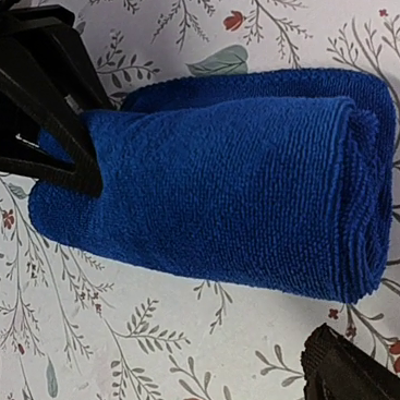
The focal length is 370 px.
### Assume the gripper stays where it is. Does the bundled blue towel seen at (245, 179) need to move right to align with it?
nope

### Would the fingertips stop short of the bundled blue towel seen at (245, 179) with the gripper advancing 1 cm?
yep

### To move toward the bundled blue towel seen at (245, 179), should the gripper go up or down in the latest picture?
up

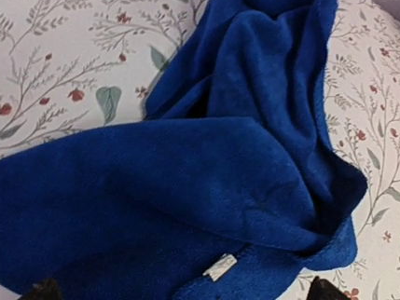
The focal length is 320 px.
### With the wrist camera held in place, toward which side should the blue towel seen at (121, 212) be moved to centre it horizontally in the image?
right

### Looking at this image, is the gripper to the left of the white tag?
yep

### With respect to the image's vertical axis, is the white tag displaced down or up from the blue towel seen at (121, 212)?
down

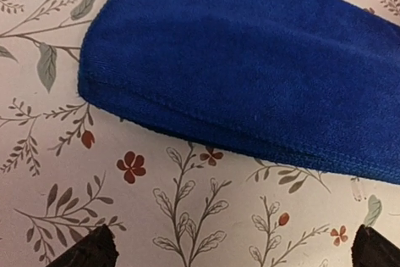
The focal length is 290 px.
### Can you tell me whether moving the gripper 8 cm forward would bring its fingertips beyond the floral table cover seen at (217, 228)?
yep

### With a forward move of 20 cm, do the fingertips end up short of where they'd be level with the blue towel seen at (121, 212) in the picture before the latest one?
nope

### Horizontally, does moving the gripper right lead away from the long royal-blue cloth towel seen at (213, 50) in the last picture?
yep

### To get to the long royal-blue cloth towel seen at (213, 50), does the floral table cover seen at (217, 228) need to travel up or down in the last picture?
up

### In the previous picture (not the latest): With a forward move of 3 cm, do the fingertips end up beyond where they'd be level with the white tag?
nope

